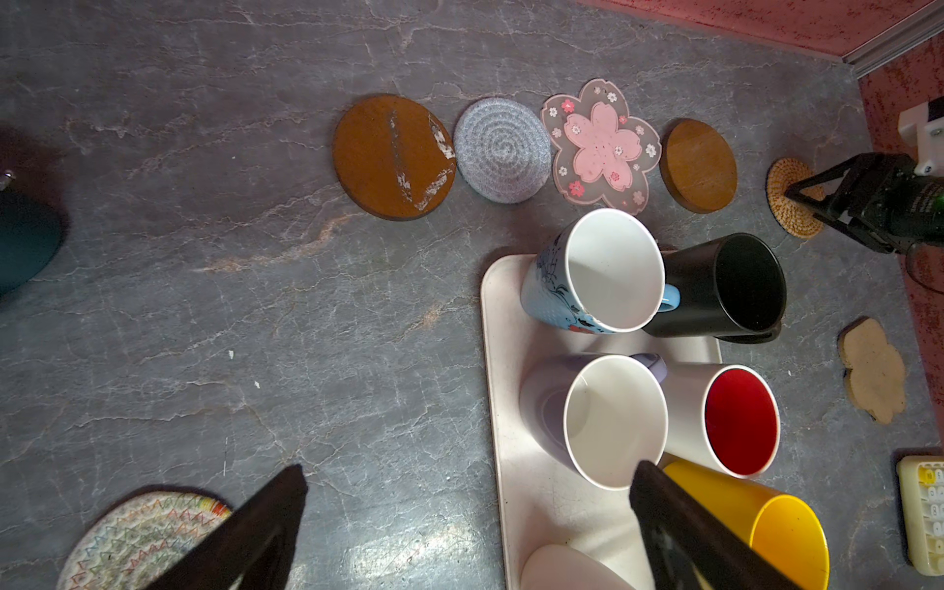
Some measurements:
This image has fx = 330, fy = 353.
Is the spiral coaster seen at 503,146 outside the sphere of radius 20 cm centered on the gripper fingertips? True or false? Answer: true
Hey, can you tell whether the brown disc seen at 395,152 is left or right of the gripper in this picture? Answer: left
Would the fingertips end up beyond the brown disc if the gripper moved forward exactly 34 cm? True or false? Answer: true
